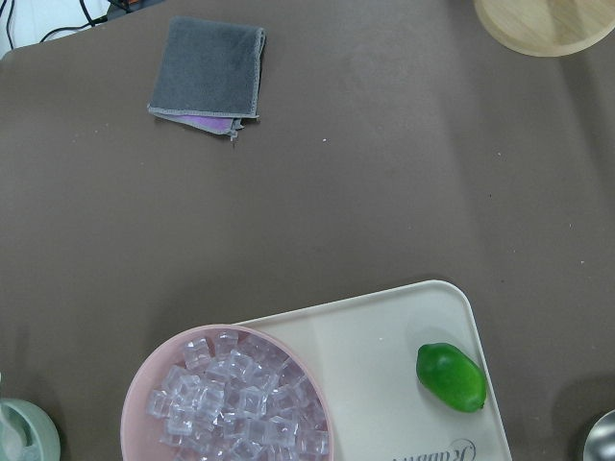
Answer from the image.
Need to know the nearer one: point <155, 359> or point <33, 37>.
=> Looks like point <155, 359>.
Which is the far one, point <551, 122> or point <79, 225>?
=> I'd go with point <79, 225>.
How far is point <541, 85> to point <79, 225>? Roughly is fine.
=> ~553 millimeters
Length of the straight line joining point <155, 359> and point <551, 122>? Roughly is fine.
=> Best guess: 453 millimeters.
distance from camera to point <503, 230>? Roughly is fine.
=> I'd say 449 millimeters.
